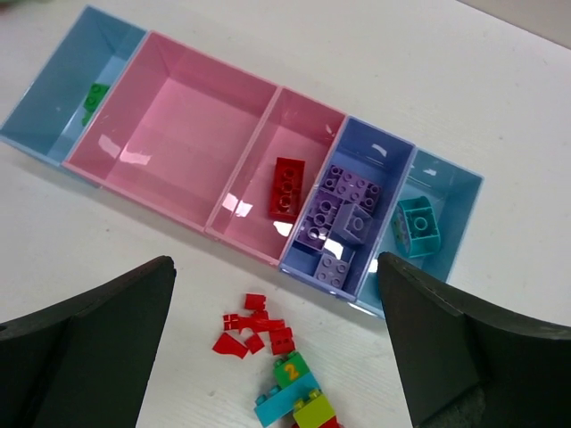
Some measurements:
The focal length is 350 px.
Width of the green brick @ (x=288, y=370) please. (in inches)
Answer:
It's about 0.8 in across.
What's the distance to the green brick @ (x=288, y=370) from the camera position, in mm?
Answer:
336 mm, roughly.
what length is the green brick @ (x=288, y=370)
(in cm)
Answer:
It's about 3.1 cm long.
